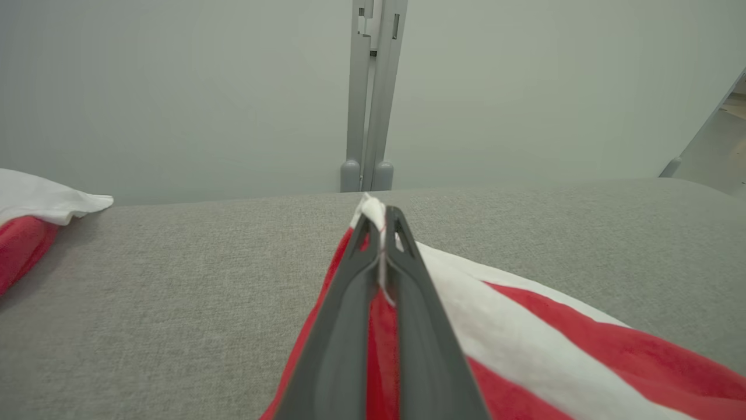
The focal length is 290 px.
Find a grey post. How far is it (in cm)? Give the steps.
Position in the image: (376, 116)
Endpoints: (349, 94), (393, 97)
Apparent span = √((393 − 349)² + (97 − 94)²) = 44 px
Actual span ≈ 7.9 cm
Distance from the camera = focal length × actual span ÷ apparent span = 290 × 7.9 ÷ 44 = 52.1 cm
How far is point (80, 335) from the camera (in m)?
0.143
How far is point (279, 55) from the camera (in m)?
0.436
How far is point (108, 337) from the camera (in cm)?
14.4
